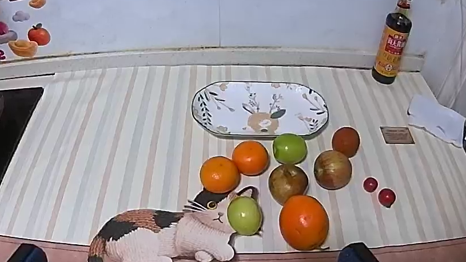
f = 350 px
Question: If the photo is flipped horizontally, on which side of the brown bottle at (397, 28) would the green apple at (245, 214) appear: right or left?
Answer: right

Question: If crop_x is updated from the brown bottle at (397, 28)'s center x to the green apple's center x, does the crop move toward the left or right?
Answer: left

